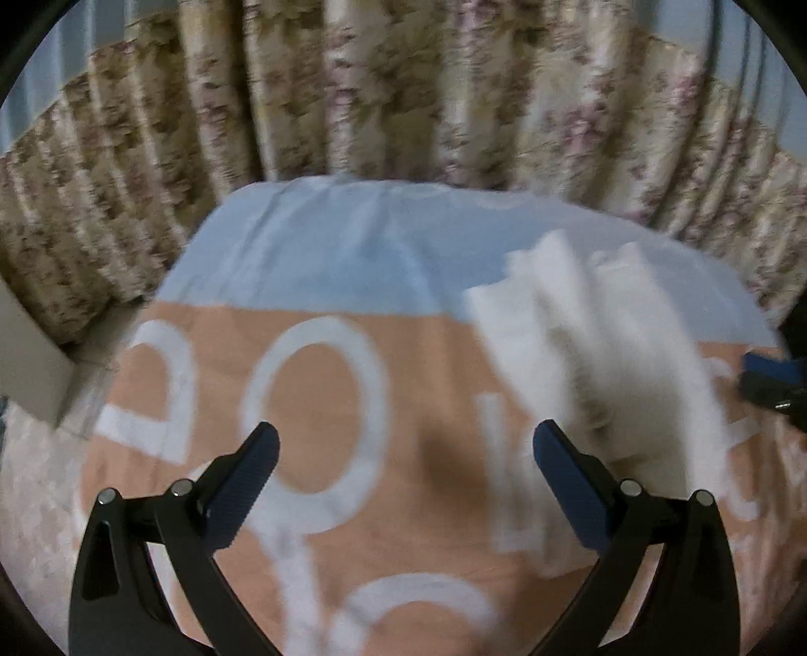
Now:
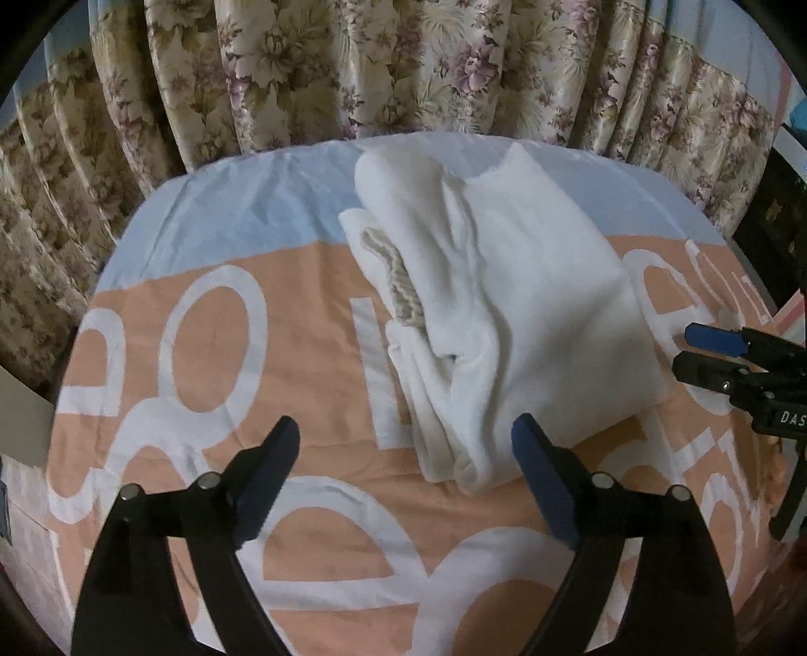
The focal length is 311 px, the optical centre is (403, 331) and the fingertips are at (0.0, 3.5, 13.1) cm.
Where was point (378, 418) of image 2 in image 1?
[499, 523]
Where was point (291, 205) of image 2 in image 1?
[404, 258]
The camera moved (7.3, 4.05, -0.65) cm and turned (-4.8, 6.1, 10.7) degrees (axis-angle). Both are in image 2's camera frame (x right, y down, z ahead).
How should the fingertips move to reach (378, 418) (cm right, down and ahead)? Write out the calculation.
Match in image 1: (499, 523)
Lens distortion: too large to triangulate
Estimated depth ≈ 17.6 cm
Right of the camera = (x - centre x) × depth / focal length = (378 - 403) × 17.6 / 311 = -1.4 cm
Down from the camera = (y - centre y) × depth / focal length = (418 - 331) × 17.6 / 311 = 4.9 cm
Offset = (right, down, depth) - fingertips = (-1.4, 4.9, 17.6) - (0.0, 3.5, 13.1) = (-1.4, 1.4, 4.5) cm
Would the fingertips close on that exact spot? no
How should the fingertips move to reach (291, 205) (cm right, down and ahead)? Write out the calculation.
Match in image 1: (404, 258)
Lens distortion: too large to triangulate
Estimated depth ≈ 28.6 cm
Right of the camera ≈ -11.6 cm
Down from the camera ≈ -13.0 cm
Offset = (right, down, depth) - fingertips = (-11.6, -13.0, 28.6) - (0.0, 3.5, 13.1) = (-11.6, -16.5, 15.5) cm
Would the fingertips close on that exact spot? no
